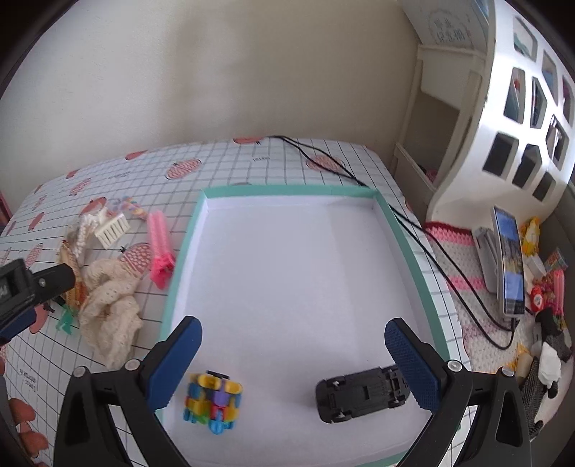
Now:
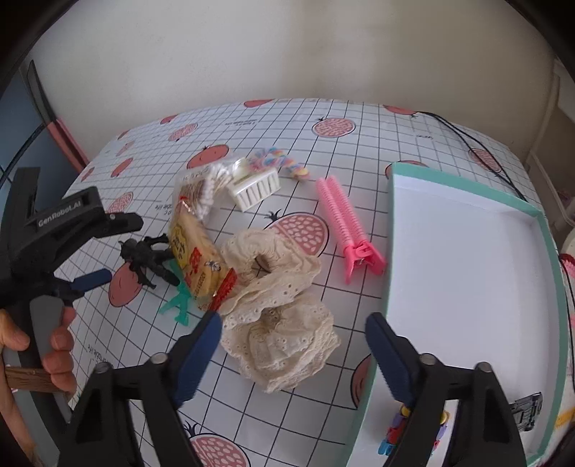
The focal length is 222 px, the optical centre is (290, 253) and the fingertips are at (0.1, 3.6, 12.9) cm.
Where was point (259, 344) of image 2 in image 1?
[100, 332]
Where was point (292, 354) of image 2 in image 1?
[110, 333]
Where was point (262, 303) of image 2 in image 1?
[95, 302]
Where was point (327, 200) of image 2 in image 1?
[151, 230]
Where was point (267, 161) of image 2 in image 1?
[121, 208]
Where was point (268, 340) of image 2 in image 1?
[102, 327]
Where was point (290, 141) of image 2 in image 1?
[146, 187]
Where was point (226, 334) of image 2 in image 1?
[84, 329]
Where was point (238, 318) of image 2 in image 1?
[87, 316]
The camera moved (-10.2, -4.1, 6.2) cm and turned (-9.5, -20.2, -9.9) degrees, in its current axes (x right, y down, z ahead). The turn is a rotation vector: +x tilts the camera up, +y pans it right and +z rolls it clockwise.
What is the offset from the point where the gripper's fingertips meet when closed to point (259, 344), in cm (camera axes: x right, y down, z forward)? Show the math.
Same point in image 1: (100, 332)
Lens distortion: too large to triangulate
Depth ≈ 13.5 cm
Right of the camera ≈ -2.0 cm
Down from the camera ≈ 5.9 cm
From the fingertips = (right, down, depth) - fingertips = (-2.0, 5.9, 13.5) - (0.1, 3.6, 12.9) = (-2.1, 2.3, 0.6) cm
Between the fingers? no
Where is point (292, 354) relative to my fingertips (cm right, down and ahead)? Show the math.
Same point in image 1: (110, 333)
Lens distortion: too large to triangulate
Depth ≈ 12.0 cm
Right of the camera ≈ 0.1 cm
Down from the camera ≈ 5.9 cm
From the fingertips = (right, down, depth) - fingertips = (0.1, 5.9, 12.0) - (0.1, 3.6, 12.9) = (0.0, 2.3, -0.9) cm
Between the fingers? no
